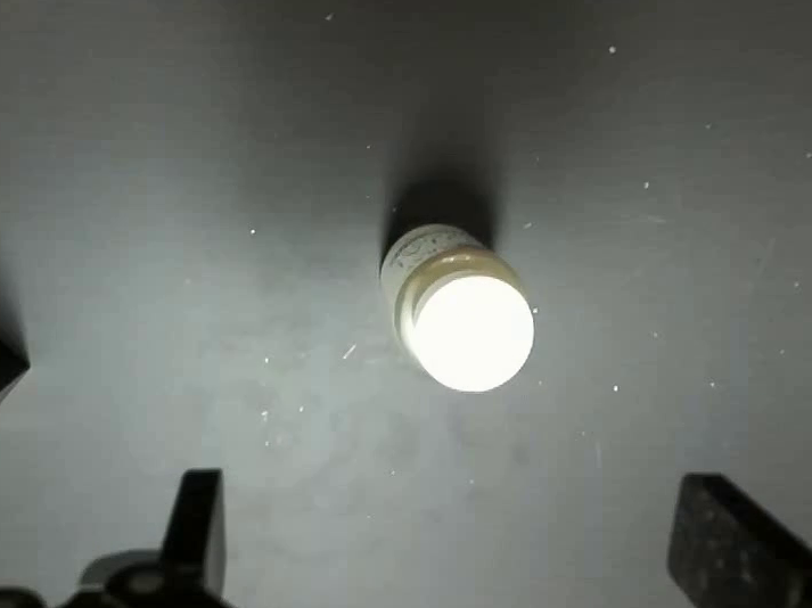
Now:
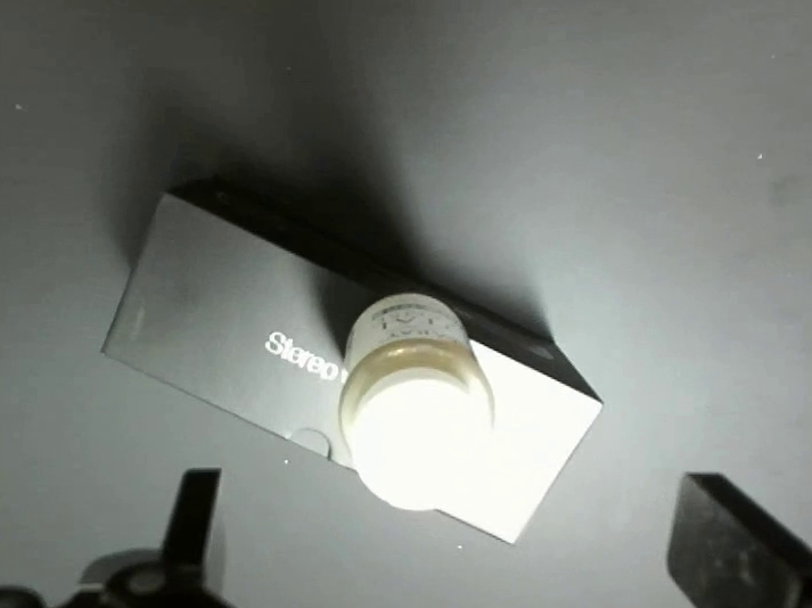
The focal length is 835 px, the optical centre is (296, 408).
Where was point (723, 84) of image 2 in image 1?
[225, 146]
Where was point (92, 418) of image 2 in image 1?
out of view
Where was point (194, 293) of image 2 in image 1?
out of view
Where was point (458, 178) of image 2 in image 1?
out of view
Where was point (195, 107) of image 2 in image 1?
out of view
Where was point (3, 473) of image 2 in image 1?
out of view
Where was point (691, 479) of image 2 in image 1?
on the gripper
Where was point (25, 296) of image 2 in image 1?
out of view
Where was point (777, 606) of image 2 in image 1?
on the gripper
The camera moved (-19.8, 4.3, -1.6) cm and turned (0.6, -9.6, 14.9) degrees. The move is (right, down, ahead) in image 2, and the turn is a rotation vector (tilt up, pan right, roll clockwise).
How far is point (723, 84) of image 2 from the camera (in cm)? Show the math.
Same point in image 1: (225, 146)
Lens distortion: small
Without the rotation = (225, 146) rotated by (-0.6, 9.6, -14.9) degrees = (300, 166)
Parallax in x = 300 - 723 = -423 px
Pixels from centre = 300 - 296 = 4 px
Depth = (focal length * move right - pixels from centre * move ahead) / parallax = (835 * (-19.8) - 4 * (-1.6)) / (-423) = (-16533 - (-6.4)) / (-423) = -16526.6 / (-423) = 39.1 cm
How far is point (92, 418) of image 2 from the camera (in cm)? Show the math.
Same point in image 1: out of view, so can't triangulate
Depth by eye: about 48.1 cm
